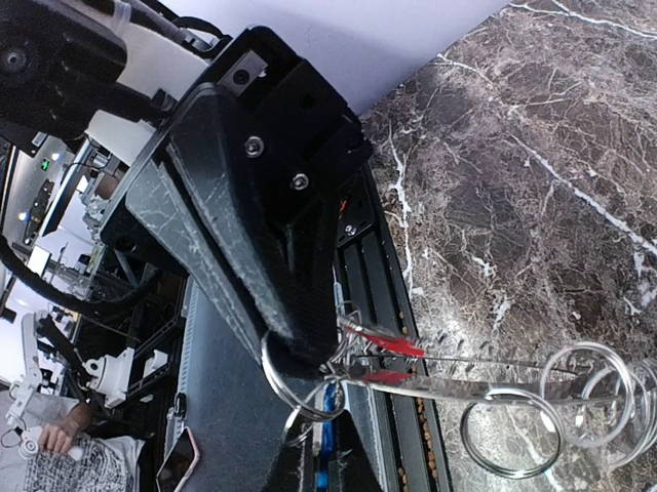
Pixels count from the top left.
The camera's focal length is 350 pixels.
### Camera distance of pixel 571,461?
0.166 m

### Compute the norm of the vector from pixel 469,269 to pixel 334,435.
0.266 m

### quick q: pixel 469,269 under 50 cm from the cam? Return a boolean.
True

